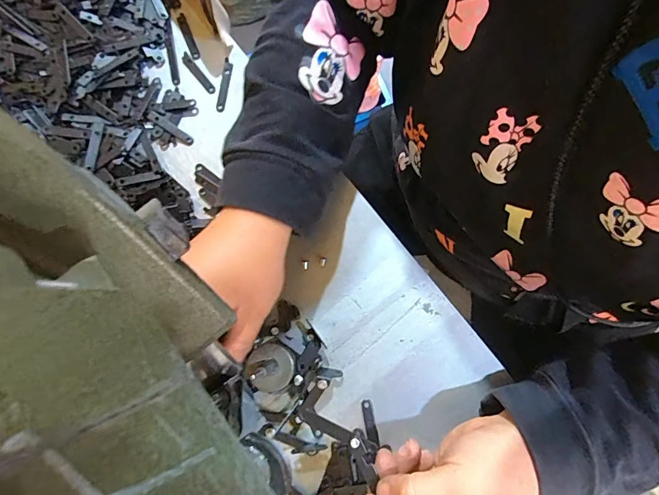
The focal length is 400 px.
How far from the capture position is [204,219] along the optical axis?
36.6 cm

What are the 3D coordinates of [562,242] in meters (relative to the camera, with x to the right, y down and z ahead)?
(0.169, -0.004, 0.286)

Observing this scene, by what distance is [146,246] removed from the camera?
0.153m

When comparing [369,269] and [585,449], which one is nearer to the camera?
[585,449]

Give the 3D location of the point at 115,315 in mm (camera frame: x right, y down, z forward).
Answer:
(-57, 18, 105)

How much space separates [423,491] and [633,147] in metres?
0.215

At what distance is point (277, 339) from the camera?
13.20 inches

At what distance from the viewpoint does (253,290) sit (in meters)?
0.262

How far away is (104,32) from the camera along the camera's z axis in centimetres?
39.5

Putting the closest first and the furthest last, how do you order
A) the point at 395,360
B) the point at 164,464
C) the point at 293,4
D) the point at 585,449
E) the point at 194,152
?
the point at 164,464 < the point at 585,449 < the point at 293,4 < the point at 395,360 < the point at 194,152

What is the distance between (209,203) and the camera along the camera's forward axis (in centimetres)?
36.8

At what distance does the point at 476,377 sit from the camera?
328 millimetres

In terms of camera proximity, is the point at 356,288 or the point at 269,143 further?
the point at 356,288

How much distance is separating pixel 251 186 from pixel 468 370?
0.229 m

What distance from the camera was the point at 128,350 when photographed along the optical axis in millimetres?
100

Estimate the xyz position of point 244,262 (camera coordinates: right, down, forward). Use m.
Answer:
(-0.055, 0.010, 0.257)

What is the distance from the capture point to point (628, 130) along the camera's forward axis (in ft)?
0.668

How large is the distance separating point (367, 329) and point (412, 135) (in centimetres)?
16.6

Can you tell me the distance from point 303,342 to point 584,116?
0.255 m

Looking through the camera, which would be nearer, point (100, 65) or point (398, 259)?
point (398, 259)

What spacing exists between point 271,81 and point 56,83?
24.5 centimetres

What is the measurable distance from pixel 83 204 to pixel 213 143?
0.260 m

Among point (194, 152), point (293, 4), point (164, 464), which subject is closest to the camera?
point (164, 464)
